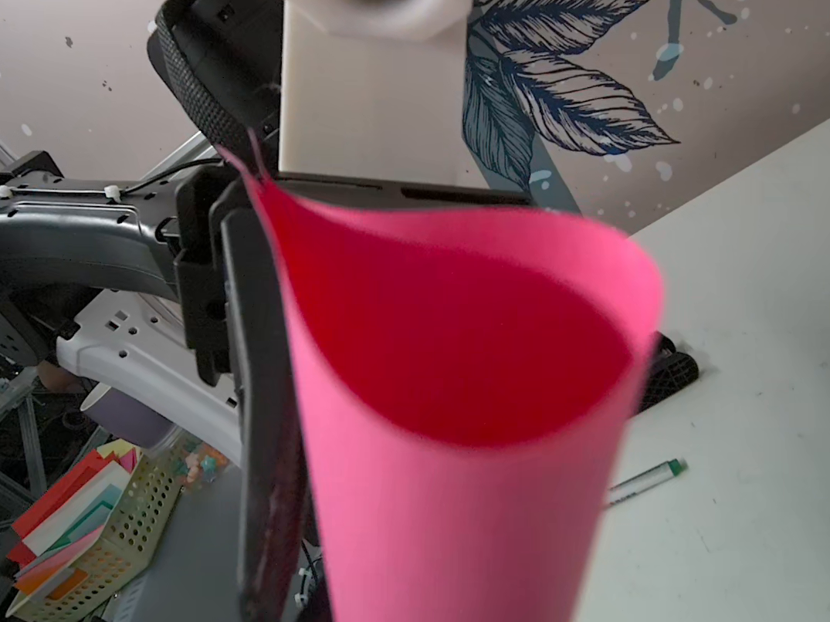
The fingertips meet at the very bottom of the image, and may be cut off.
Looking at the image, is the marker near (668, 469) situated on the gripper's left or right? right
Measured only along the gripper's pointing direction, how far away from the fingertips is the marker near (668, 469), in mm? 238
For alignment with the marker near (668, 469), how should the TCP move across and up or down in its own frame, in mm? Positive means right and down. (186, 202)
